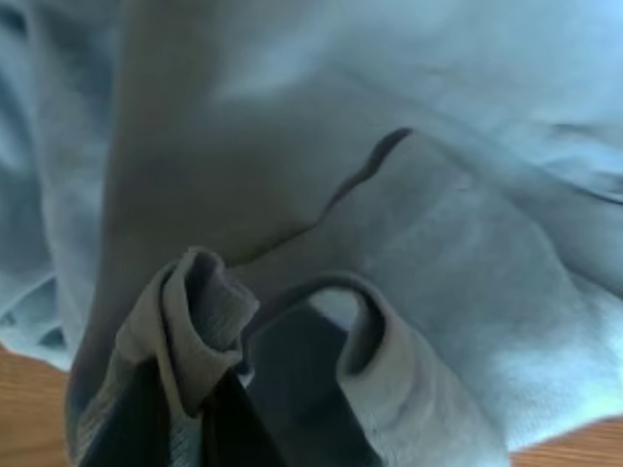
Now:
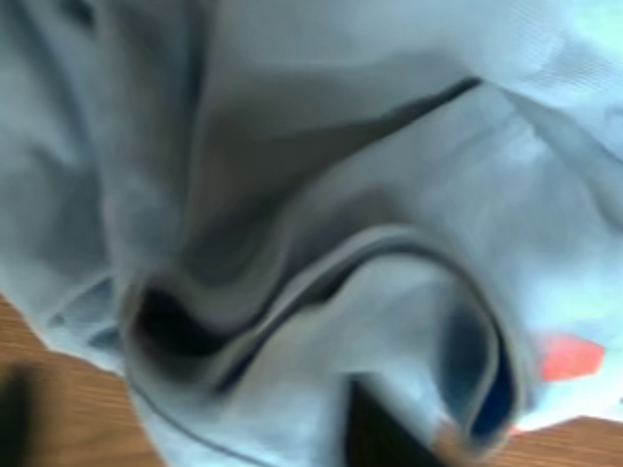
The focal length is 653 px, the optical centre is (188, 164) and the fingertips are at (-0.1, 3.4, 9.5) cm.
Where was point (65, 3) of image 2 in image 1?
[0, 12]
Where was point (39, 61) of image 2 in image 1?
out of view
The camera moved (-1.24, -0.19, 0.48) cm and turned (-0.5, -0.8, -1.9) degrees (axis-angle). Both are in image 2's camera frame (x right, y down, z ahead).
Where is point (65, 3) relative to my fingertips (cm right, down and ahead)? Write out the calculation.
In image 1: (0, 12)
Lens distortion: small
Corrected for the turn = (0, 12) rotated by (0.5, 0.8, 1.9) degrees = (15, 1)
Disparity in x = 15 − 65 = -50 px
Pixels from centre = 15 − 188 = -173 px
Depth = (focal length × move right − pixels from centre × move ahead) / disparity = (653 × (-1.24) − (-173) × 0.48) / (-50) = (-809.72 − (-83.04)) / (-50) = -726.68 / (-50) = 14.5 cm
Right of the camera = (x − centre x) × depth / focal length = (65 − 188) × 14.5 / 653 = -2.7 cm
Down from the camera = (y − centre y) × depth / focal length = (3 − 164) × 14.5 / 653 = -3.6 cm
From the fingertips = (right, down, depth) − fingertips = (-2.7, -3.6, 14.5) − (-0.1, 3.4, 9.5) = (-2.6, -7.0, 5.0) cm
Between the fingers? no
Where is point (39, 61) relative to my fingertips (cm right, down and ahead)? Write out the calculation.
In image 1: out of view, so can't triangulate
Depth ≈ 14.4 cm
Right of the camera = (x − centre x) × depth / focal length = (39 − 188) × 14.4 / 653 = -3.3 cm
Down from the camera = (y − centre y) × depth / focal length = (61 − 164) × 14.4 / 653 = -2.3 cm
From the fingertips = (right, down, depth) − fingertips = (-3.3, -2.3, 14.4) − (-0.1, 3.4, 9.5) = (-3.2, -5.7, 4.9) cm
Between the fingers? no
